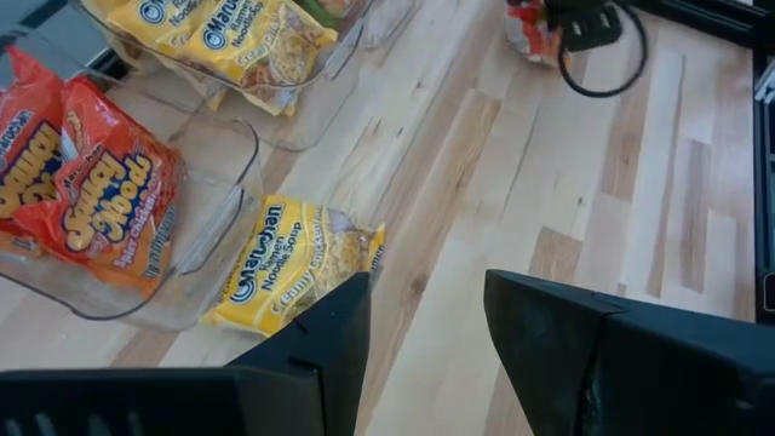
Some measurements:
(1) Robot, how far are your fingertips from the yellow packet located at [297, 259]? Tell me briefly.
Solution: That's about 9.0 inches.
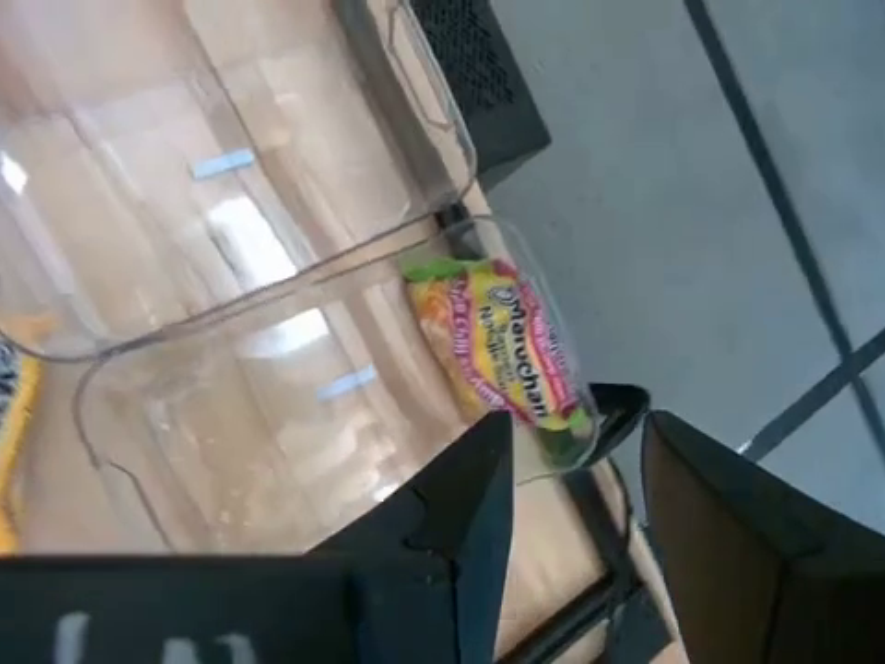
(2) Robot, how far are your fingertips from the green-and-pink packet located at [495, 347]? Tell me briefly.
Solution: That's about 10.9 inches.
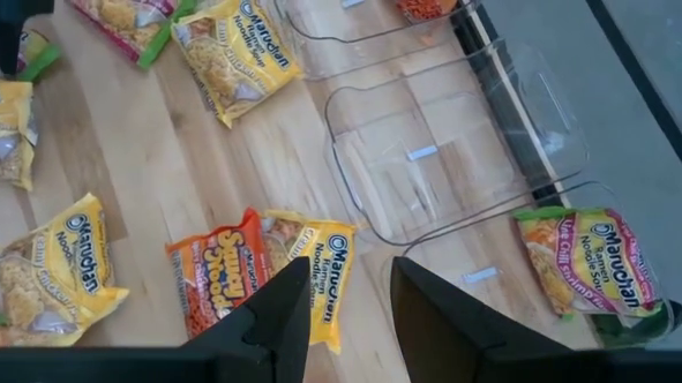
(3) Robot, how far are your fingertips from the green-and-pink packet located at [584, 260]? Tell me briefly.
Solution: That's about 15.8 inches.
